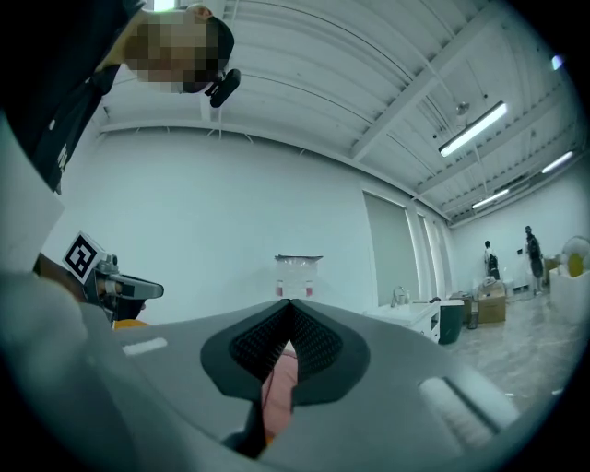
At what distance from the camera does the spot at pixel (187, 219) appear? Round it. around 100cm
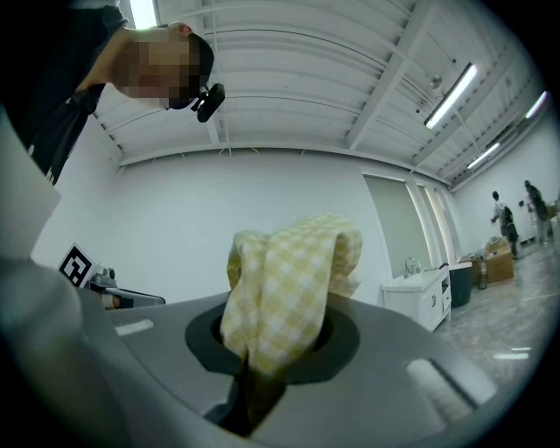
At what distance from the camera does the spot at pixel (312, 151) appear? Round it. around 185cm
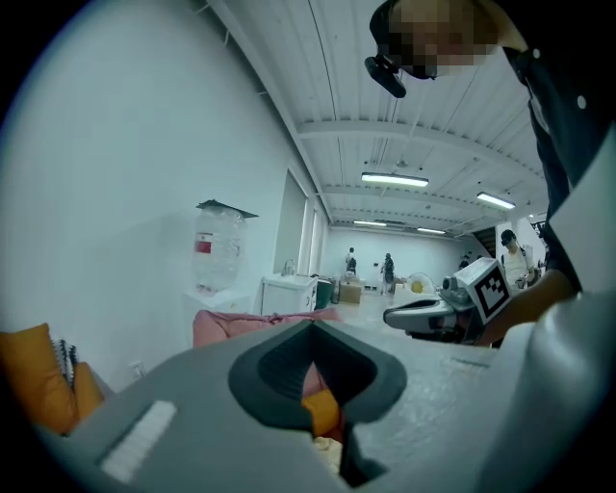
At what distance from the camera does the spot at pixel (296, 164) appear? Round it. around 221cm
